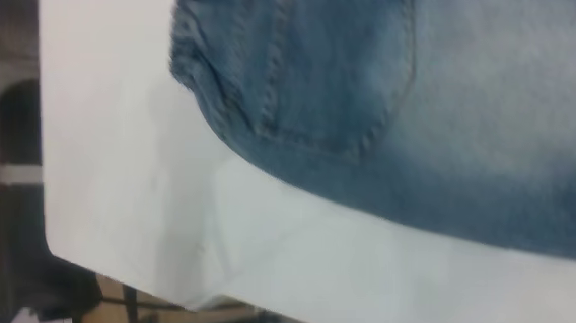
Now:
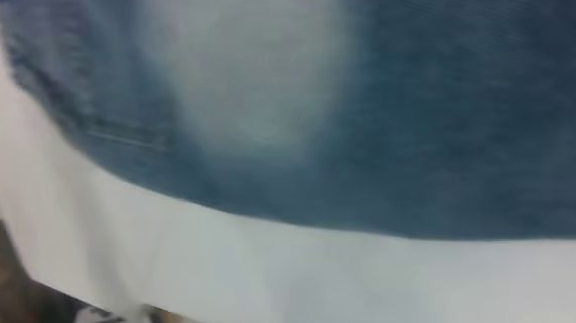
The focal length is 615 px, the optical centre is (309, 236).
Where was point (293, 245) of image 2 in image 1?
[429, 268]
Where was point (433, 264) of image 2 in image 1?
out of view
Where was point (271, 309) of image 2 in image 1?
[376, 321]
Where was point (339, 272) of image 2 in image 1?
[474, 297]
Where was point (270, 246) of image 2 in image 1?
[399, 265]
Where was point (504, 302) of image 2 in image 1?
out of view
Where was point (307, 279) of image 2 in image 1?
[434, 299]
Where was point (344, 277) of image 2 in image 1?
[478, 302]
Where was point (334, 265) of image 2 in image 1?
[470, 291]
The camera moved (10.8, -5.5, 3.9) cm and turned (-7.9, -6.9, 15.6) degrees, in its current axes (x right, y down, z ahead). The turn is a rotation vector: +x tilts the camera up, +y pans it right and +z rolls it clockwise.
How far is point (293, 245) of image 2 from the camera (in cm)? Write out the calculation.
Same point in image 1: (429, 268)
Lens distortion: small
With the camera's turn undone = (429, 268) rotated by (7.9, 6.9, -15.6) degrees = (501, 139)
Disparity in x = 501 - 293 = 208 px
Pixels from centre = 501 - 309 = 192 px
Depth = (focal length * move right - pixels from centre * move ahead) / disparity = (615 * 10.8 - 192 * 3.9) / 208 = (6642 - 748.8) / 208 = 5893.2 / 208 = 28.3 cm
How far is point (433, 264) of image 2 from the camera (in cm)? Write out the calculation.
Same point in image 1: out of view, so can't triangulate
Depth by eye ~ 22.7 cm
